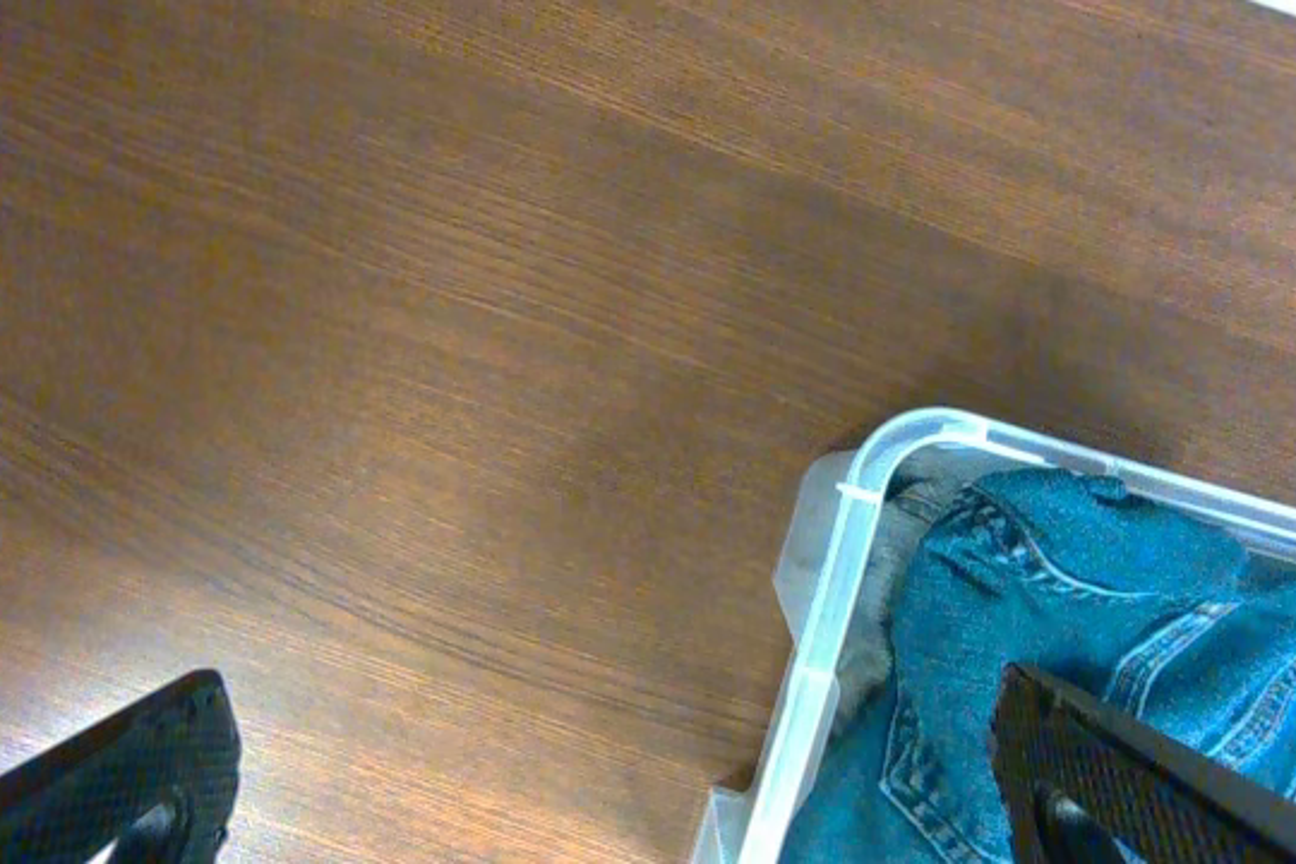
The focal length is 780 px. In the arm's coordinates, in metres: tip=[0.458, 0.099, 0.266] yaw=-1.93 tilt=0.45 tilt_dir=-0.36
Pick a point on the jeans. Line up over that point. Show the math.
Jeans: pixel (1074, 579)
Going straight down, the gripper lands at: (615, 501)
Offset right in the picture ~ 0.141 m
Offset up in the picture ~ -0.010 m
Picture right, in the arm's axes = (cos(yaw), sin(yaw)) = (cos(-1.93), sin(-1.93)) = (-0.352, -0.936)
Picture up, in the arm's axes = (-sin(yaw), cos(yaw)) = (0.936, -0.352)
Move = offset right * picture right + offset up * picture up = 0.141 * (-0.352, -0.936) + (-0.010) * (0.936, -0.352) = (-0.059, -0.128) m
Target = tip + move = (0.458, 0.099) + (-0.059, -0.128) = (0.399, -0.029) m
Distance to move = sqrt((-0.059)**2 + (-0.128)**2) = 0.141 m
Lined up already (within 0.02 m)? 0.141 >= 0.02, so no
